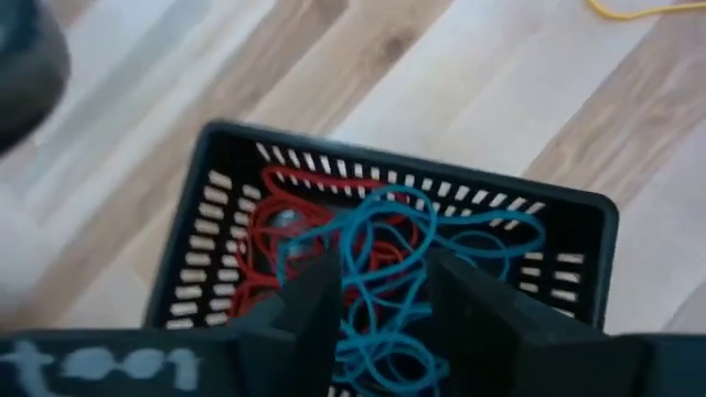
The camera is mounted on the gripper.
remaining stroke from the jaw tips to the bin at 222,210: 0.048m
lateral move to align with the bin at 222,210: Left 0.068m
